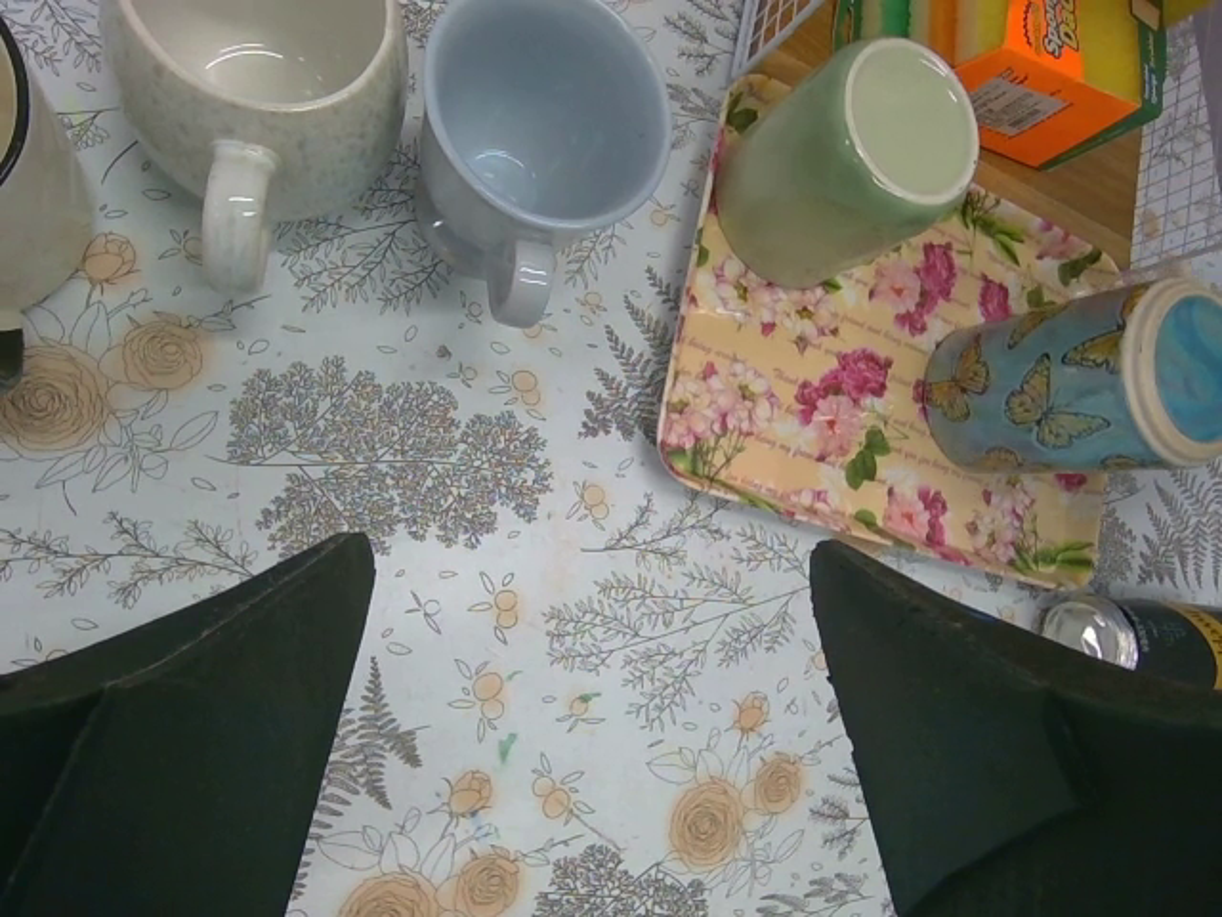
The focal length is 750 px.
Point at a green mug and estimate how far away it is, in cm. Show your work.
Location: (863, 157)
Edge pixels: (788, 96), (907, 238)
Size in pixels = √((907 − 788)² + (238 − 96)²) = 185 px
Real size ≈ 7.9 cm
Depth = focal length × real size ÷ size in pixels = 750 × 7.9 ÷ 185 = 32.0 cm
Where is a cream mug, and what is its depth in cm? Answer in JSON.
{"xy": [44, 191], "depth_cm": 21.8}
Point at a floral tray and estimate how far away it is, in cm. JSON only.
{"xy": [791, 411], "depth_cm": 37.9}
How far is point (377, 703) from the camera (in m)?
0.299
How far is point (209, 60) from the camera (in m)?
0.291
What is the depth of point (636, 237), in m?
0.358
